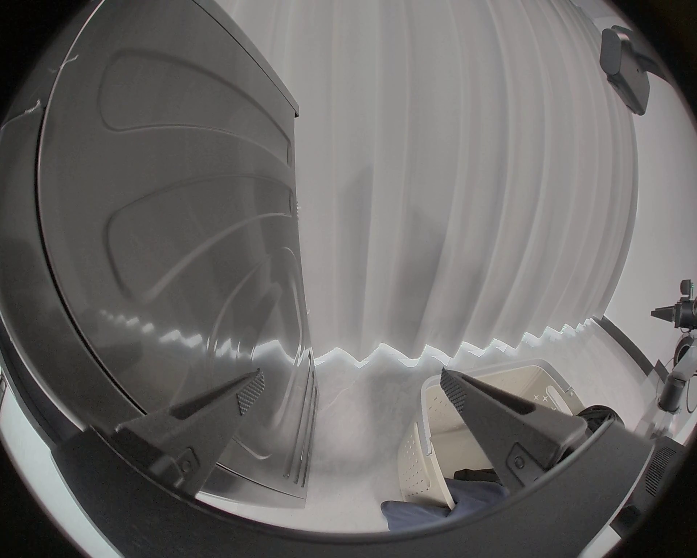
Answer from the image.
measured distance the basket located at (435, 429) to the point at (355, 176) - 30.6 inches.
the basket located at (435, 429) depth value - 17.5 inches.
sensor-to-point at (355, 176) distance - 18.9 inches.
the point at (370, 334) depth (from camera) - 28.2 inches.
